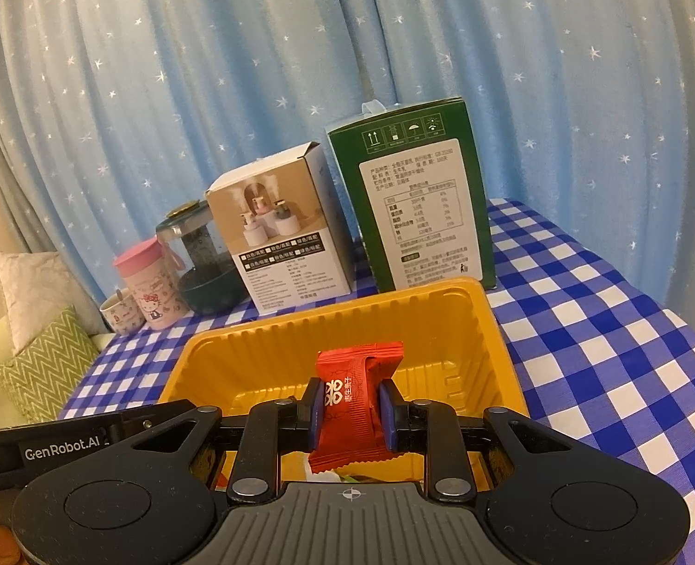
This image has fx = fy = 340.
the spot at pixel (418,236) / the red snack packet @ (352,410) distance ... 22.6 centimetres
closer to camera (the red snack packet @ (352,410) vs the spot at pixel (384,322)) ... The red snack packet @ (352,410)
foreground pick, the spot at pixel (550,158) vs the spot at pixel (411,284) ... The spot at pixel (411,284)
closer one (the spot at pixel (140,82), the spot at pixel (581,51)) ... The spot at pixel (581,51)
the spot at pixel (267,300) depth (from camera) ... 45.7 centimetres
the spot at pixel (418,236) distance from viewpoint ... 32.3 centimetres
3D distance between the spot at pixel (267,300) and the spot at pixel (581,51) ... 68.3 centimetres
